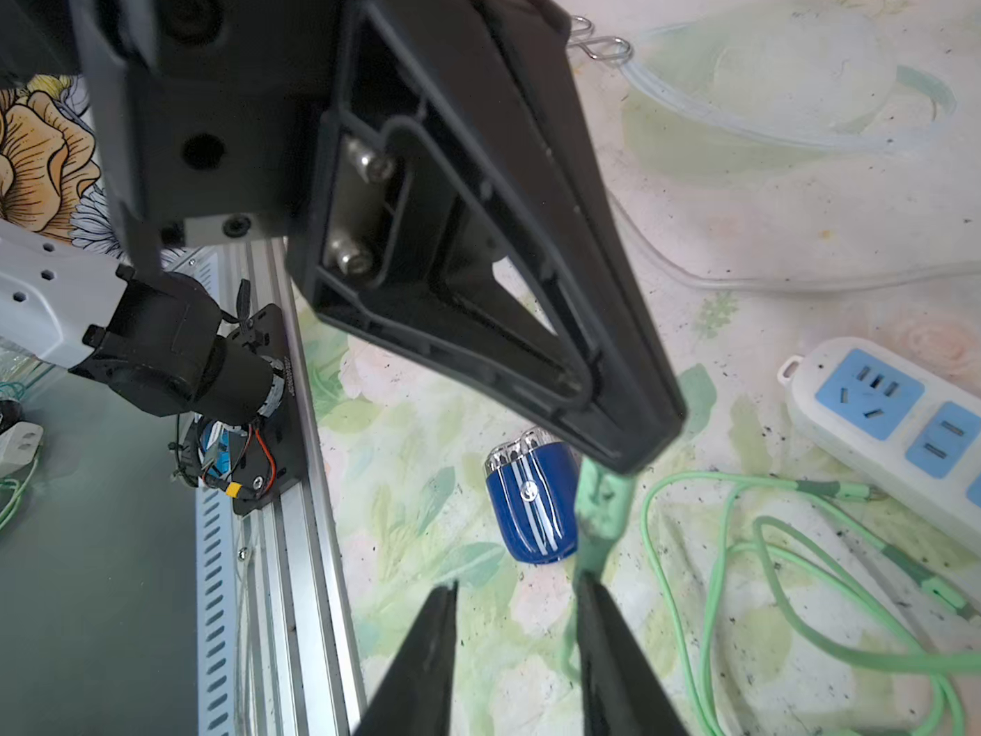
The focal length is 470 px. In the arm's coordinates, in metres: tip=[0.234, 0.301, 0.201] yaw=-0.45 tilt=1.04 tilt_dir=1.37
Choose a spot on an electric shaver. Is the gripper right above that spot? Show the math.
Electric shaver: at (530, 509)
Where the gripper would land: (660, 621)
Error right in the picture ~ -0.059 m
Error up in the picture ~ 0.051 m
Picture right, in the arm's axes = (cos(yaw), sin(yaw)) = (cos(-0.45), sin(-0.45)) = (0.900, -0.435)
Picture up, in the arm's axes = (-sin(yaw), cos(yaw)) = (0.435, 0.900)
Move = error right * picture right + error up * picture up = -0.059 * (0.900, -0.435) + 0.051 * (0.435, 0.900) = (-0.031, 0.072) m
Goal = tip + move = (0.234, 0.301) + (-0.031, 0.072) = (0.203, 0.373) m
Distance to move = sqrt((-0.031)**2 + 0.072**2) = 0.078 m
Lined up (within 0.02 m)? 0.078 >= 0.02, so no
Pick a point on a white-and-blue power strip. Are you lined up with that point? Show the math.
White-and-blue power strip: at (932, 436)
Where the gripper would land: (660, 621)
Error right in the picture ~ 0.136 m
Error up in the picture ~ 0.068 m
Picture right, in the arm's axes = (cos(yaw), sin(yaw)) = (cos(-0.45), sin(-0.45)) = (0.900, -0.435)
Picture up, in the arm's axes = (-sin(yaw), cos(yaw)) = (0.435, 0.900)
Move = error right * picture right + error up * picture up = 0.136 * (0.900, -0.435) + 0.068 * (0.435, 0.900) = (0.152, 0.002) m
Goal = tip + move = (0.234, 0.301) + (0.152, 0.002) = (0.386, 0.303) m
Distance to move = sqrt(0.152**2 + 0.002**2) = 0.152 m
Lined up (within 0.02 m)? 0.152 >= 0.02, so no
